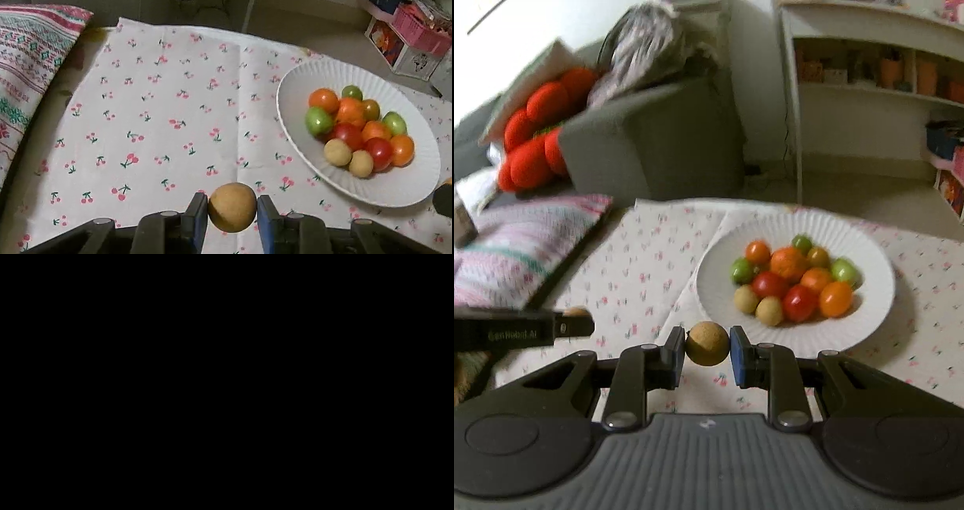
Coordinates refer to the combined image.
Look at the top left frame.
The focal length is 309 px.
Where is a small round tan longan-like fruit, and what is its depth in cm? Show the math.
Location: (233, 207)
Edge pixels: (232, 182), (232, 233)
Apparent span = 233 - 182 = 51 px
True span: about 2.4 cm
Depth = focal length * true span / apparent span = 309 * 2.4 / 51 = 14.5 cm
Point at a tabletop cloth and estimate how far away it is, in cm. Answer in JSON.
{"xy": [158, 112], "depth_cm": 31.4}
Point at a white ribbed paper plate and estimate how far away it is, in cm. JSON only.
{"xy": [398, 191], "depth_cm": 26.7}
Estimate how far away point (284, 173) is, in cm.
29.5
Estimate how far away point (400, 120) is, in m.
0.321
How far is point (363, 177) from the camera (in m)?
0.278
